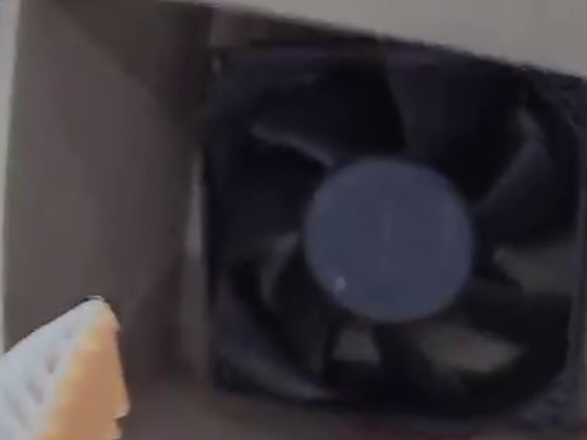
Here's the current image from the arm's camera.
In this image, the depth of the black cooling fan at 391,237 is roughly 0.228 meters.
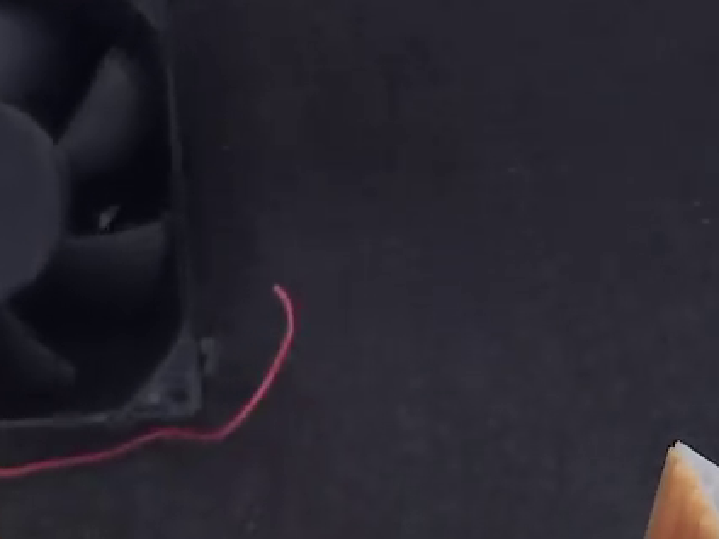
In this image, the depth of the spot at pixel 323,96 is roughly 0.215 meters.
